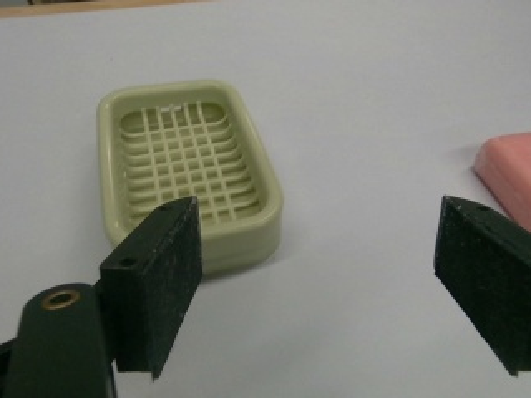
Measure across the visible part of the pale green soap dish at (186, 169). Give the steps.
Real span ≈ 8.6 cm
Edges: (102, 186), (274, 172)
Apparent span = √((274 − 102)² + (186 − 172)²) = 173 px
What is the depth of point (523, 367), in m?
0.072
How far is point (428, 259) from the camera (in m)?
0.205
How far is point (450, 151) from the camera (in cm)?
26.5
